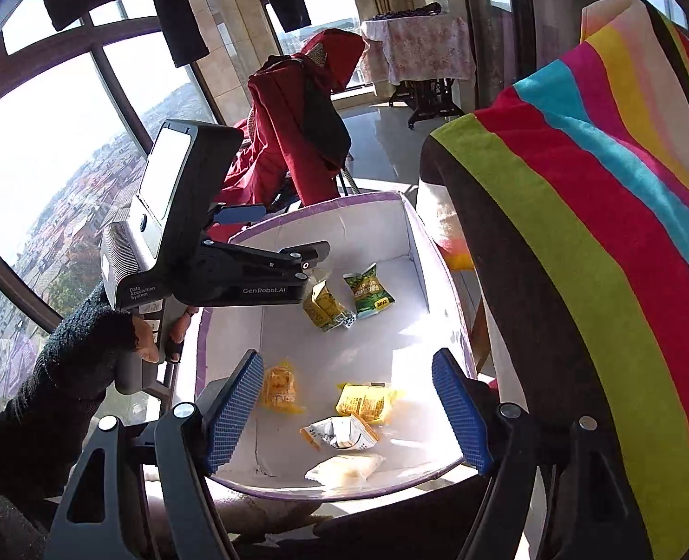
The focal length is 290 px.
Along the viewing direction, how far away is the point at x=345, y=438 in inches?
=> 10.1 in
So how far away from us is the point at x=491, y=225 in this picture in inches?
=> 4.9 in
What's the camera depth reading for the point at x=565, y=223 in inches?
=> 4.2 in
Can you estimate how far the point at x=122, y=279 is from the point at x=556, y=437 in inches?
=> 7.7 in
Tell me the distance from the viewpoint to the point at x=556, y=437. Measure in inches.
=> 2.3 in
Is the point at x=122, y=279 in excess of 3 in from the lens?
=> Yes
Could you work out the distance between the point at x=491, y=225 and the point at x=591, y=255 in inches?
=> 2.1 in
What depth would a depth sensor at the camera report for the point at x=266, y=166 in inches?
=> 27.1 in
